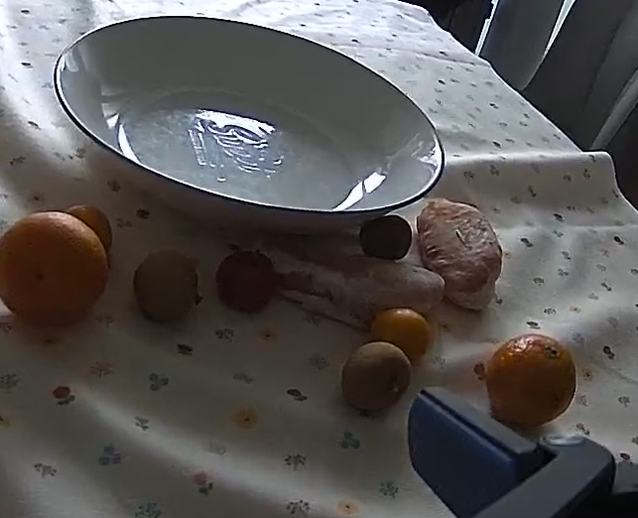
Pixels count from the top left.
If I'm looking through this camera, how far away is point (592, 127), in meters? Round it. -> ~1.32 m
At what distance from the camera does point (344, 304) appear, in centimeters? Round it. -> ~32 cm
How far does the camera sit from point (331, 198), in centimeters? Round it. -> ~38 cm
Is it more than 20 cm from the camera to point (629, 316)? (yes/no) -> yes
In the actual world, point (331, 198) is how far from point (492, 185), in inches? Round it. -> ~5 in
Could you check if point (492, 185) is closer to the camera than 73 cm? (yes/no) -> yes
